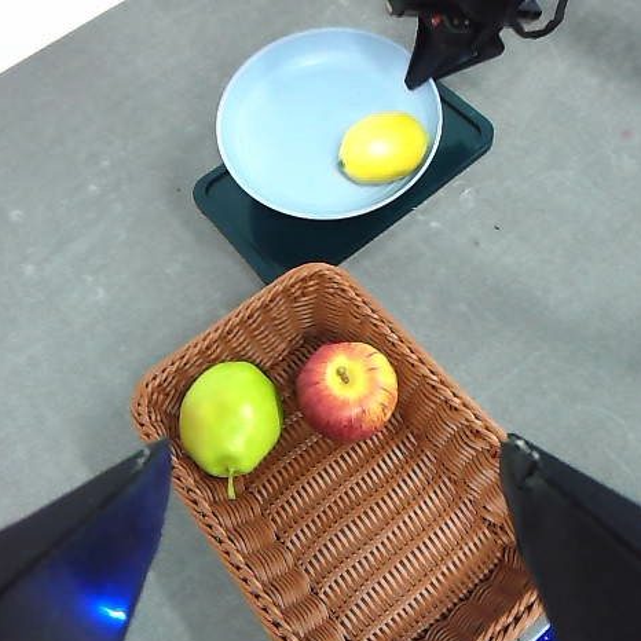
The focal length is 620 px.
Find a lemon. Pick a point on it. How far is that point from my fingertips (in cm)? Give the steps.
Where the fingertips would meet: pixel (337, 457), depth ~ 13.3 cm
Lemon: pixel (383, 146), depth ~ 55.4 cm
Forward = object depth - fingertip depth = 55.4 - 13.3 = 42.1 cm
Right of the fingertips ~ 4.0 cm
Down from the fingertips ~ -19.1 cm
Total distance = sqrt(forward**2 + right**2 + down**2) = sqrt(42.1**2 + 4.0**2 + (-19.1)**2) = 46.4 cm
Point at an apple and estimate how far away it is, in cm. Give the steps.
Pixel: (348, 389)
Edge pixels: (297, 398), (396, 385)
Size in pixels = sqrt((396 - 297)**2 + (398 - 385)**2) = 100 px
Actual size ~ 7.2 cm
Depth = focal length * actual size / size in pixels = 620 * 7.2 / 100 = 44.6 cm
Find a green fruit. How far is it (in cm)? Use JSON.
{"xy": [229, 417], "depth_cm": 43.4}
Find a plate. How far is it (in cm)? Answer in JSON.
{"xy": [288, 131], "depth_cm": 61.9}
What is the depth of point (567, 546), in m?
0.103
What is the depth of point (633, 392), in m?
0.495
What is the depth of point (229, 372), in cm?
45.7
